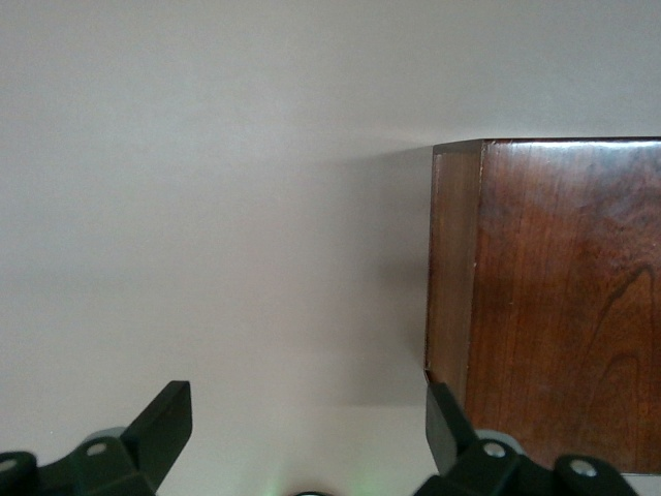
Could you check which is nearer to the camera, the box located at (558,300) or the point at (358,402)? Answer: box located at (558,300)
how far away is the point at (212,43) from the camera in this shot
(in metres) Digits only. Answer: 0.538
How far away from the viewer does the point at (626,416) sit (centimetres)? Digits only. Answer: 40.4
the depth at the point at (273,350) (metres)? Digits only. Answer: 0.635
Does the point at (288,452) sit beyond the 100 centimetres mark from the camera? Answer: no
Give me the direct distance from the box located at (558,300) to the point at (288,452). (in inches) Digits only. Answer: 20.0
